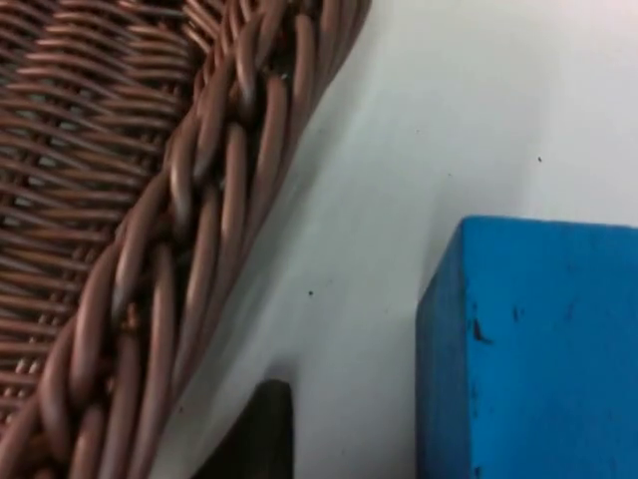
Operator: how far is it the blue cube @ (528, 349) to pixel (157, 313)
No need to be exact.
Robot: ~54 millimetres
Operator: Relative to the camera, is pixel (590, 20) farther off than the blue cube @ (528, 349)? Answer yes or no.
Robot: Yes
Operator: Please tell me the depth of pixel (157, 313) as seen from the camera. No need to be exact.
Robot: ~73 millimetres
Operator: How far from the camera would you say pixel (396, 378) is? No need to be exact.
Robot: ~139 millimetres
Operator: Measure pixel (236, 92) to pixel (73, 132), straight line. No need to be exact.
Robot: ~71 millimetres
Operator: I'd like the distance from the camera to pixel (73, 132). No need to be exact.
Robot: ~146 millimetres
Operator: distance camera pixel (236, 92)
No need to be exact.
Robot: ~92 millimetres
